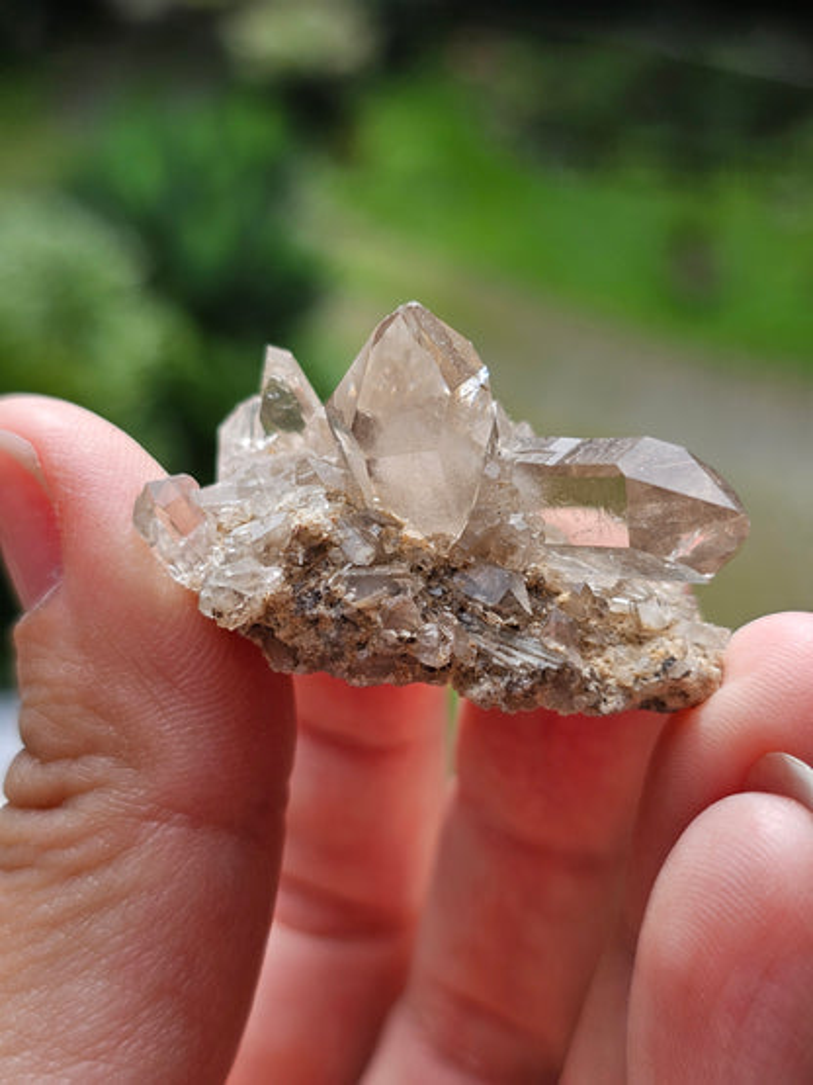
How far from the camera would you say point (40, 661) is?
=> approx. 12.2 centimetres
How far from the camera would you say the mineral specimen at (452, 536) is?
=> approx. 11.9 centimetres
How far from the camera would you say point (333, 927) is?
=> approx. 15.0 centimetres
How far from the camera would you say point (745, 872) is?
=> approx. 10.9 centimetres
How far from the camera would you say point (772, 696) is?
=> approx. 11.9 centimetres
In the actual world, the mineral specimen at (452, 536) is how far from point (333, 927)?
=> approx. 4.7 centimetres
